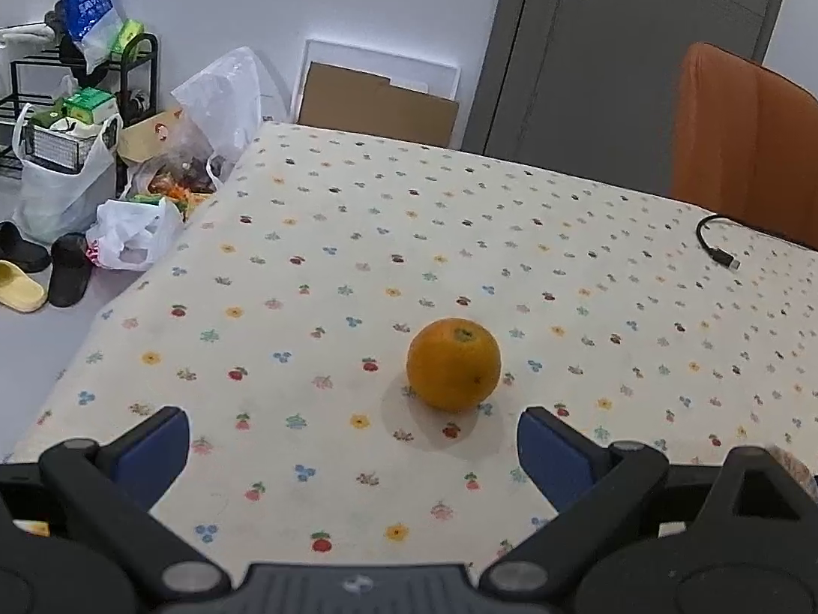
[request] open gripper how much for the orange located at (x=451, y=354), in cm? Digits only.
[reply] 3.8
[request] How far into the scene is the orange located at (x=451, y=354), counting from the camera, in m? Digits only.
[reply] 0.211
